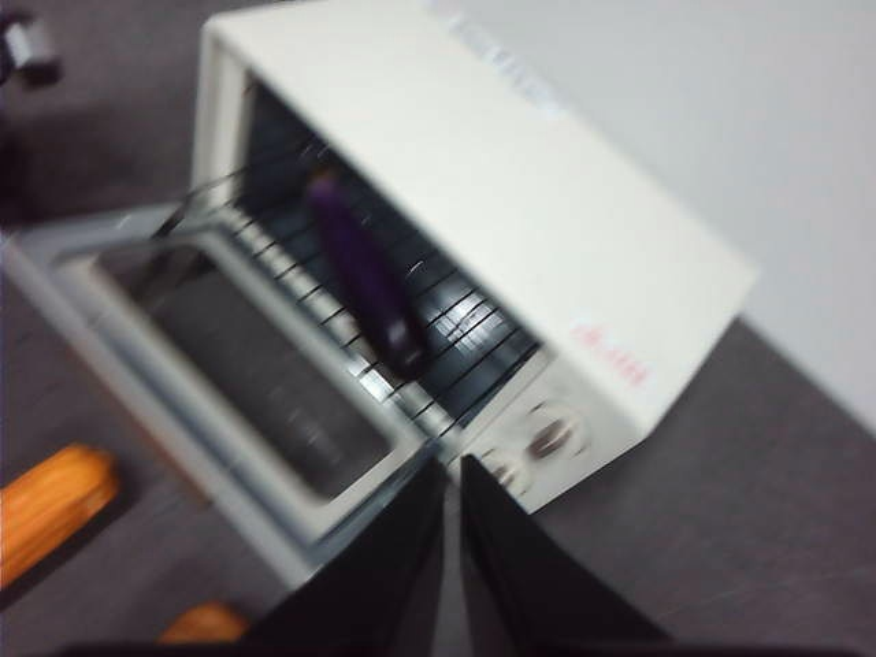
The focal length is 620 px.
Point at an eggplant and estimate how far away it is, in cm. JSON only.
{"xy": [378, 301], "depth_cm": 43.6}
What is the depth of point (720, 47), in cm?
62.8
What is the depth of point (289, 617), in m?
0.069
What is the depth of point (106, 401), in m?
0.425
